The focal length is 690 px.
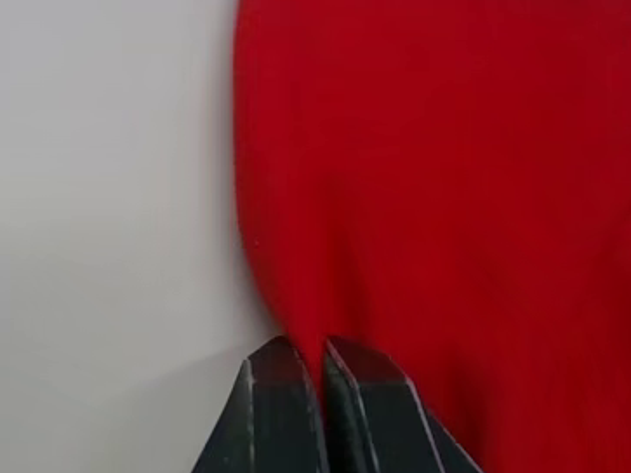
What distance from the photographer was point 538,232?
0.385 ft

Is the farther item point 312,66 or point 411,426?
point 312,66

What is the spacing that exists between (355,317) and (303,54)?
55 mm

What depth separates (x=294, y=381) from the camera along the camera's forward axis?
7.2 cm

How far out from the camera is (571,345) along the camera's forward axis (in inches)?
4.17

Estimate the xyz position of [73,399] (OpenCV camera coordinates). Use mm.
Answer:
(-34, 23, 93)

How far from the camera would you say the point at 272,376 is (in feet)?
0.243

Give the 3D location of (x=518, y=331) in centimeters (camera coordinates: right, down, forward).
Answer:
(3.0, 1.4, 10.4)

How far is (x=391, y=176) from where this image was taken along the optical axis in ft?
0.385

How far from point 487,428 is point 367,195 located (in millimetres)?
41

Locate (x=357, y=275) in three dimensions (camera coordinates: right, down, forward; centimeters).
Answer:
(0.6, 0.6, 10.3)

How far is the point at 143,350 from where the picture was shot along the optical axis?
98mm

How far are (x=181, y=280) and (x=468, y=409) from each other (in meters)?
0.045

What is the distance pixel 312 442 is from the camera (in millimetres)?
65

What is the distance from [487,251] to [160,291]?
0.052 metres

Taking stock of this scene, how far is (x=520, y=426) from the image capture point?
0.311 ft

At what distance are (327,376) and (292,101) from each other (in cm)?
5.8

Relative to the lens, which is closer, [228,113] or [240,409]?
[240,409]

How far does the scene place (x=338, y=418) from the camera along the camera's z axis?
72 mm

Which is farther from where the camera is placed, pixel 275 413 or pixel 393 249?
pixel 393 249

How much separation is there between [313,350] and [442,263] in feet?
0.088
